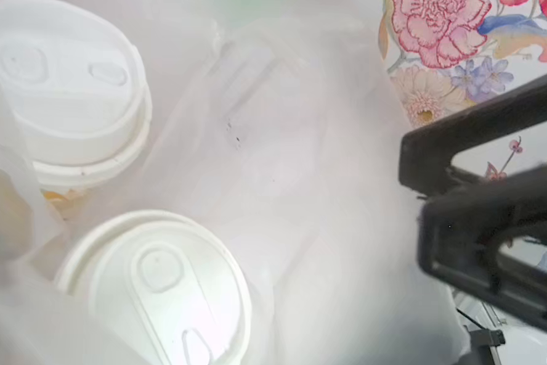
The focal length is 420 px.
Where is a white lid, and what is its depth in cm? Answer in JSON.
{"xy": [68, 68], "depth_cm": 16.7}
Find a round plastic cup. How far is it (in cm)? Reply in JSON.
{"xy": [154, 276], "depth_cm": 15.3}
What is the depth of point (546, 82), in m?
0.102
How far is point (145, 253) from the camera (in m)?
0.154
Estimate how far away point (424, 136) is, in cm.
11.3
